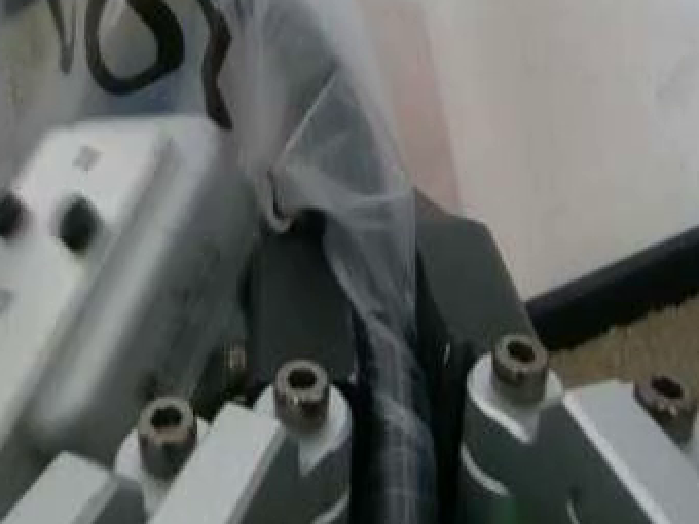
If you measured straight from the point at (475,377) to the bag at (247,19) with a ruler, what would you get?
Approximately 2.3 in

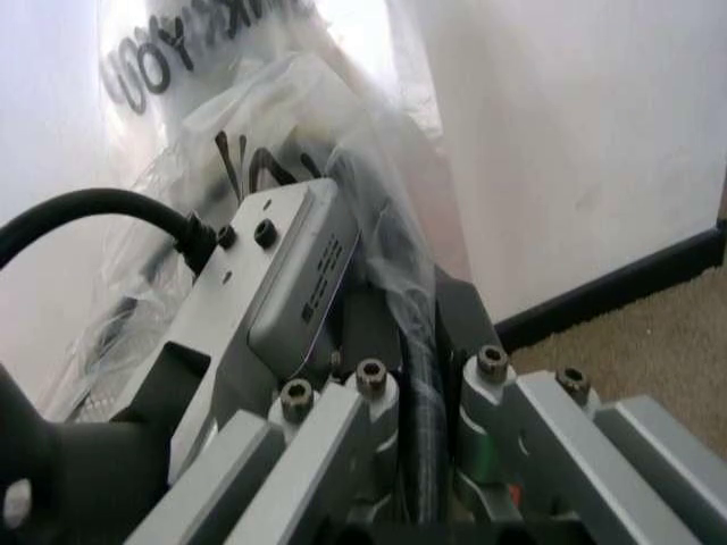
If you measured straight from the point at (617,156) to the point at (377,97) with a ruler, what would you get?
Approximately 12.5 in

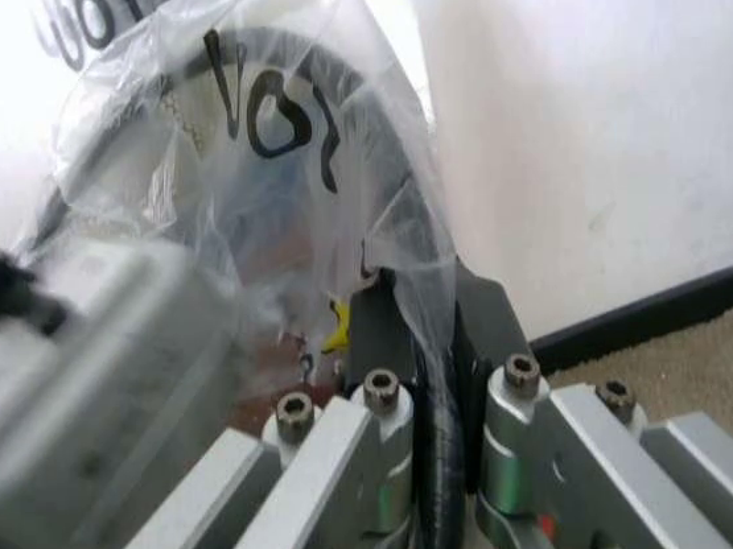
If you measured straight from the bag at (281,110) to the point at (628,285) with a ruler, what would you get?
Approximately 19.3 in

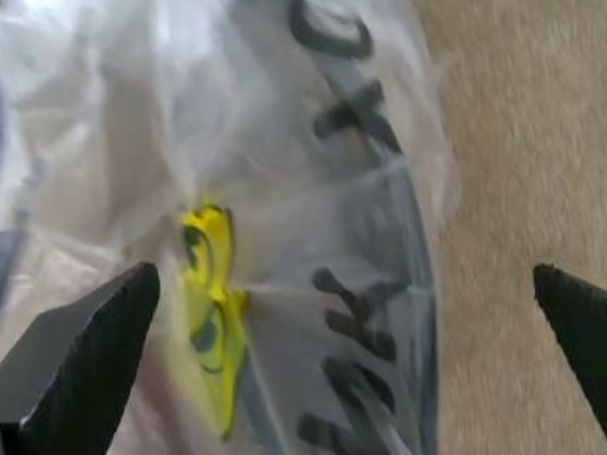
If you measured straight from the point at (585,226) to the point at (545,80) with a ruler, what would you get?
Approximately 3.8 in

